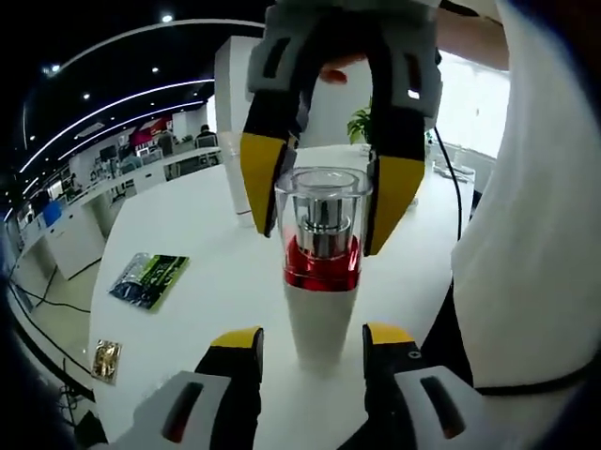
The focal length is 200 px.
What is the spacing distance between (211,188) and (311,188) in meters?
0.653

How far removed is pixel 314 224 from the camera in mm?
79

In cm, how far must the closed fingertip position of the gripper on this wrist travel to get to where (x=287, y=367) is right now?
7.8

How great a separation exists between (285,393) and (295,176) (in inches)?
6.66

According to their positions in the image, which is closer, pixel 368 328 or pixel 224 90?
pixel 368 328

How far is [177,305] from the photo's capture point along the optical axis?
20.9 centimetres

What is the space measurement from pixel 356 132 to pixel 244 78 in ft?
7.098

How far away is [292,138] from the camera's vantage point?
0.085 meters

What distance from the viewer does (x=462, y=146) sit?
5.092ft

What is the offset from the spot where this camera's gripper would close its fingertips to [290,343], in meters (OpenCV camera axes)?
(-0.016, 0.055, 0.053)

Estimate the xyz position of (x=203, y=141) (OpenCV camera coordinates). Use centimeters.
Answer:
(-218.1, -197.9, 329.9)

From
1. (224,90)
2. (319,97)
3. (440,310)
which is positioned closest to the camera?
(440,310)

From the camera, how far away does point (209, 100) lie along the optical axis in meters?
4.122

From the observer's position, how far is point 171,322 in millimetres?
184

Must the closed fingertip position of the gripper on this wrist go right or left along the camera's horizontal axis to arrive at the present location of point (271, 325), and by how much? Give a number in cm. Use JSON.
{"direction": "left", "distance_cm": 3.8}

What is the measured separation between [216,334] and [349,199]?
19.9cm

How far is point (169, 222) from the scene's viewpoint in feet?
1.351

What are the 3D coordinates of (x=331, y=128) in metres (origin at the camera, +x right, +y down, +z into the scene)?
(0.329, -1.667, 2.711)

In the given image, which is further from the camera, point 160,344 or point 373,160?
point 160,344

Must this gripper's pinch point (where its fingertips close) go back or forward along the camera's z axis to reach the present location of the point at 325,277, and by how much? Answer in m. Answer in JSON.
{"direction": "back", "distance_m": 0.036}

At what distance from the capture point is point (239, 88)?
6.675 feet

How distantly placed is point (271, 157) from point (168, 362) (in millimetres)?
224

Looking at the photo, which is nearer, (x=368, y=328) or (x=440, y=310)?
(x=368, y=328)

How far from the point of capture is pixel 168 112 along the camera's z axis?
3.729 meters

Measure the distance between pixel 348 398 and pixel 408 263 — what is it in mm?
212

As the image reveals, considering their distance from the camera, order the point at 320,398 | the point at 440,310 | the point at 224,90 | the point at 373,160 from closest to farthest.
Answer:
the point at 373,160 → the point at 320,398 → the point at 440,310 → the point at 224,90

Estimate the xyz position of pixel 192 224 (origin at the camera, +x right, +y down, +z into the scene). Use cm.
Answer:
(-26.8, -2.9, 39.6)
